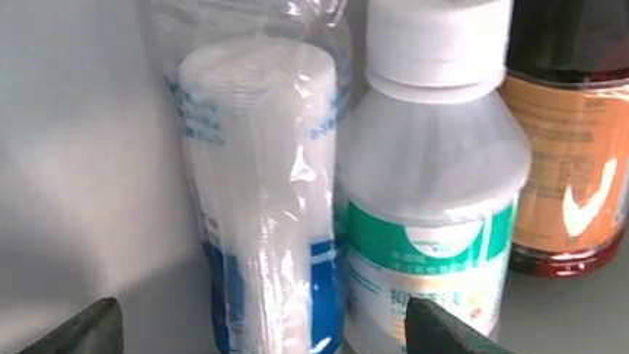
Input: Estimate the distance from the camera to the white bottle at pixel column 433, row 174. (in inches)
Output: The white bottle at pixel column 433, row 174 sits 5.3 in from the camera.
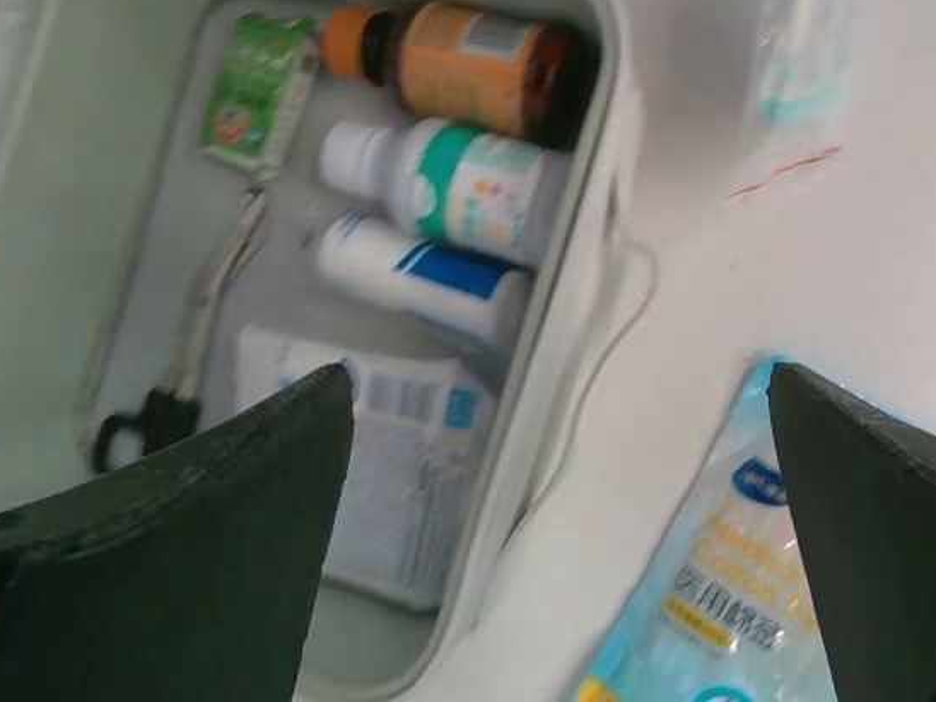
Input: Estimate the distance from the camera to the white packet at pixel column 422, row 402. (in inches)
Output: The white packet at pixel column 422, row 402 sits 11.4 in from the camera.
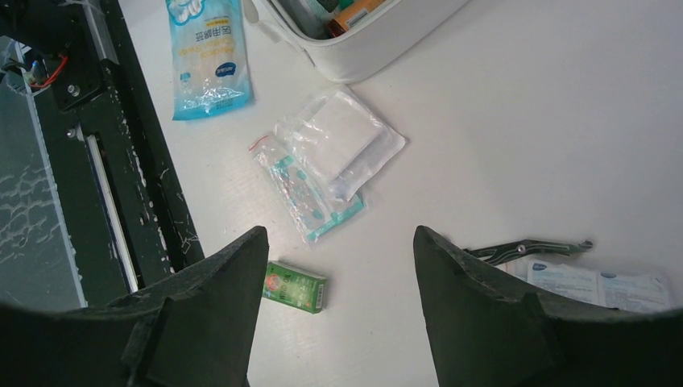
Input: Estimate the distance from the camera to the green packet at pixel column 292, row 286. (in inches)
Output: The green packet at pixel column 292, row 286 sits 12.9 in from the camera.
